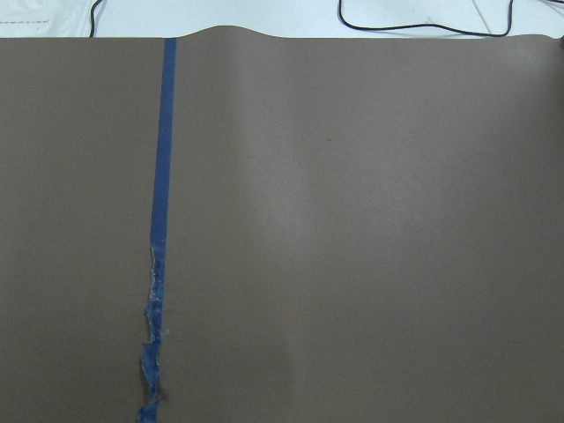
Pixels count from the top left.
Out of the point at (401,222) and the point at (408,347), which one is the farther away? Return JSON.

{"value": "point at (401,222)"}

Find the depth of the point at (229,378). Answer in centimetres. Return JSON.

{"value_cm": 22.1}

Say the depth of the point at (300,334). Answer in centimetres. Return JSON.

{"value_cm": 23.5}

